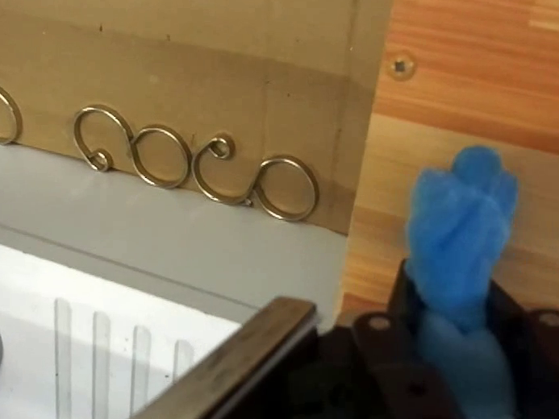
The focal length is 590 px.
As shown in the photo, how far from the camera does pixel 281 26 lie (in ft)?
0.912

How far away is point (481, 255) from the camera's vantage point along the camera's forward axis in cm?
14.5

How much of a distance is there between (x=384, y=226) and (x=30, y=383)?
187mm

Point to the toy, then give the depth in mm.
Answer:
(461, 226), 146 mm

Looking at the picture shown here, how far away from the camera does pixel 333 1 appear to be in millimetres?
264

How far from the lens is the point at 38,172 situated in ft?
1.102

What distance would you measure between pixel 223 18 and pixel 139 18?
4.6 cm

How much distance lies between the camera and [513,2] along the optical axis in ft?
0.509

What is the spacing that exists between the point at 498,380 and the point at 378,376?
0.040m

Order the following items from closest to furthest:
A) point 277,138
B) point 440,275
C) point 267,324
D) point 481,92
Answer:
point 267,324
point 440,275
point 481,92
point 277,138

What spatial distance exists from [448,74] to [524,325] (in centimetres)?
8.0

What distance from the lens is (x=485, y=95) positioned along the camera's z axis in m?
0.165

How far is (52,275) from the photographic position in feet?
0.832

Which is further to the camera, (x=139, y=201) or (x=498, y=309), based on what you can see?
(x=139, y=201)

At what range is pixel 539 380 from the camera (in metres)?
0.100

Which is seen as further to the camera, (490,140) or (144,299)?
(144,299)

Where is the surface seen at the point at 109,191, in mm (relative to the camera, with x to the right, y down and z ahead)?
(-89, -9, 325)

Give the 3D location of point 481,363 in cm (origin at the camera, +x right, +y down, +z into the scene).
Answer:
(4.3, 3.3, 12.1)
